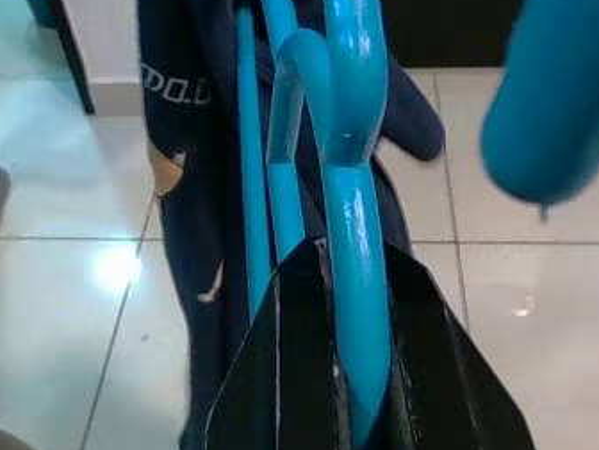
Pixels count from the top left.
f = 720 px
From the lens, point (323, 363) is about 0.073 metres away.
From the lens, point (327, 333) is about 0.077 metres away.
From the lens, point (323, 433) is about 0.067 metres away.
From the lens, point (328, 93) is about 0.081 metres away.
